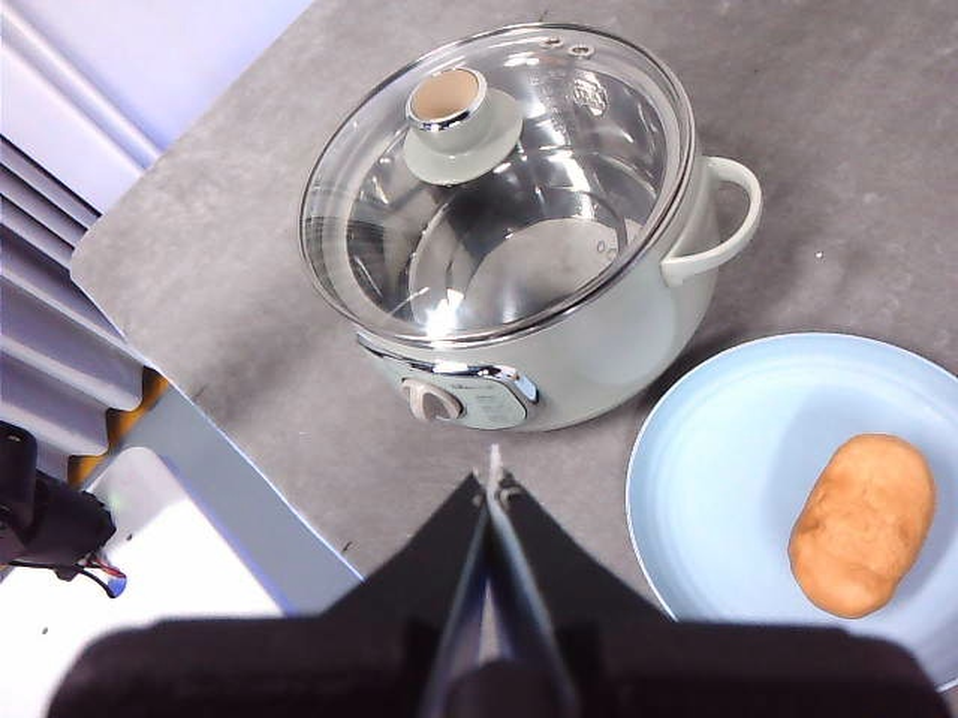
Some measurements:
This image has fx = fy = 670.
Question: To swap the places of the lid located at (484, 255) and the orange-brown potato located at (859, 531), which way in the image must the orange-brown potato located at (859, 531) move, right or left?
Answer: left

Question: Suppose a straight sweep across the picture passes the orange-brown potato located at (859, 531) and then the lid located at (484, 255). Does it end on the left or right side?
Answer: left

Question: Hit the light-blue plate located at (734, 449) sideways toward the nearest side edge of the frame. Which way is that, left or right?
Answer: right

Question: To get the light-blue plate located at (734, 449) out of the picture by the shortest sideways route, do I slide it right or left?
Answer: right

